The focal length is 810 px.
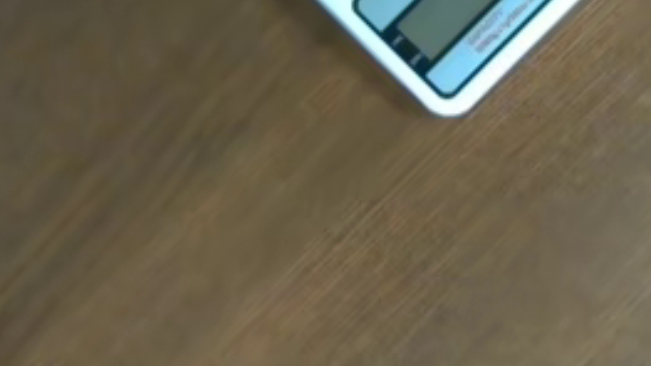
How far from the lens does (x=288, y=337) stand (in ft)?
1.10

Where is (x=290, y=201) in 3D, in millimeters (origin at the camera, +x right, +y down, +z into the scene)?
(-13, 8, 341)

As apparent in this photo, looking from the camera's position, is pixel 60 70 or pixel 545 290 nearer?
pixel 545 290

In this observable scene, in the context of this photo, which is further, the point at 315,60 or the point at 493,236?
the point at 315,60

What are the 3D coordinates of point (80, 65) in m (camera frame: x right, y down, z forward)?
(-0.103, -0.051, 0.367)

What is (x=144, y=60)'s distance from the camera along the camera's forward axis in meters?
0.36

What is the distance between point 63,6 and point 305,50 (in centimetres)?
11.0

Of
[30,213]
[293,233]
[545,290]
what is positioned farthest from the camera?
[30,213]

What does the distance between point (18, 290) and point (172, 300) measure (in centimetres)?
6.6

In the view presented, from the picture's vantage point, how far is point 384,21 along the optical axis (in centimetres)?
32.1

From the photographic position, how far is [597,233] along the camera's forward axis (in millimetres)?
315

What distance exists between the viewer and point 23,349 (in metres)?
0.36

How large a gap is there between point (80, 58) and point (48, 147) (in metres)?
0.04

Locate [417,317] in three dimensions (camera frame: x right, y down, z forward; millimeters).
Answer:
(38, 55, 326)

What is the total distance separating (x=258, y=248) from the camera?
1.122 ft

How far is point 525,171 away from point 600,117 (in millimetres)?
38

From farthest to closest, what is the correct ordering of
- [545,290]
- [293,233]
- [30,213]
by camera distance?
[30,213]
[293,233]
[545,290]

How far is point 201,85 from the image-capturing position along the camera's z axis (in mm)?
355

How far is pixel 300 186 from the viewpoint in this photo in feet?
1.12

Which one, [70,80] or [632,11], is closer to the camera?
[632,11]

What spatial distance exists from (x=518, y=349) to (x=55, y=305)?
0.19 metres

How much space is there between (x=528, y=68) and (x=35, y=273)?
0.731ft

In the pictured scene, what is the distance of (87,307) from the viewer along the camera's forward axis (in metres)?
0.35
